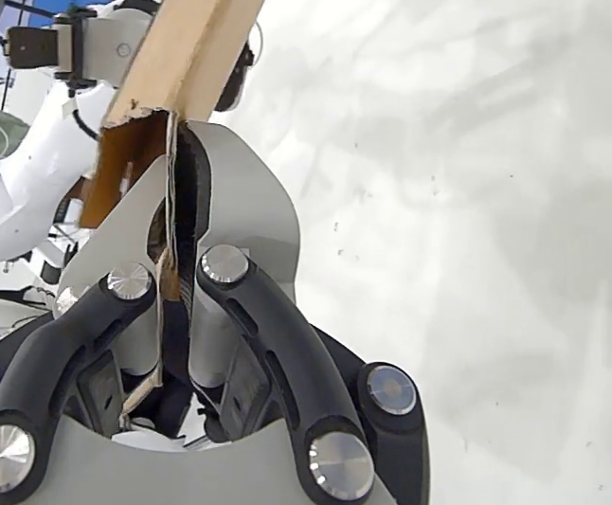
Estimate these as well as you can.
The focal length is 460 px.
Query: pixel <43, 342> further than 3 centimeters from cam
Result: Yes.
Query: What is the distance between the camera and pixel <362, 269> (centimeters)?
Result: 36.0 centimeters.
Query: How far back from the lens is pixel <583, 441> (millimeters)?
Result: 238 millimeters.
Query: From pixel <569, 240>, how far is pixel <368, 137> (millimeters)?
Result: 163 millimeters.
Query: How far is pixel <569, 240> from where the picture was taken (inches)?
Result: 9.6 inches.
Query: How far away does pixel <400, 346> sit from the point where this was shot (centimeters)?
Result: 32.6 centimeters.
